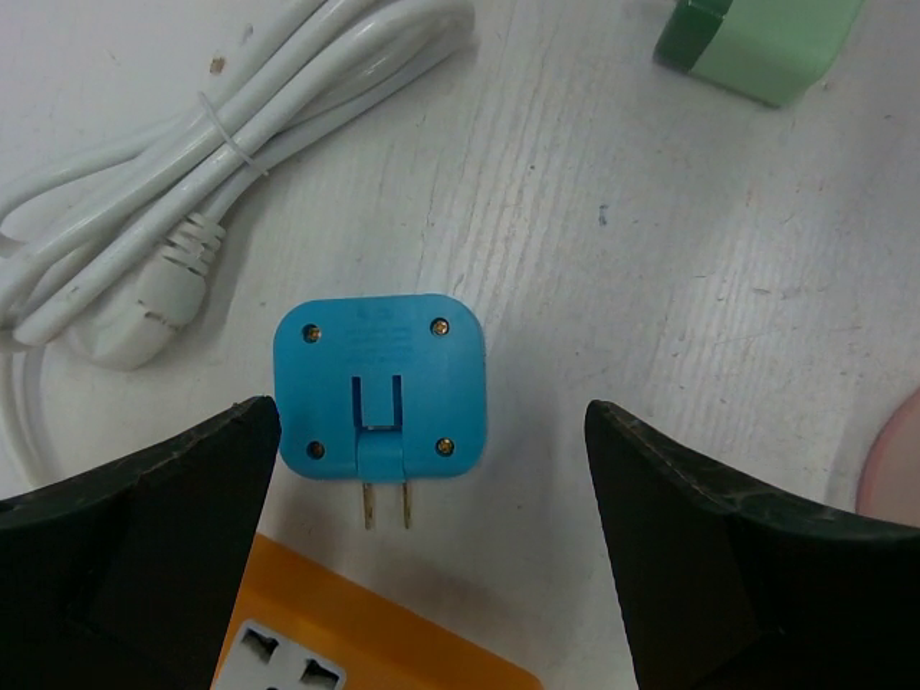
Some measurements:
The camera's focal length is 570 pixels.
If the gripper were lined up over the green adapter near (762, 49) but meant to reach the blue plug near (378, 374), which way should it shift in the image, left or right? left
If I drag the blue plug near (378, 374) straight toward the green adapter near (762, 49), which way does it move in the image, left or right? right
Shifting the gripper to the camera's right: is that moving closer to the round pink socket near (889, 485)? yes
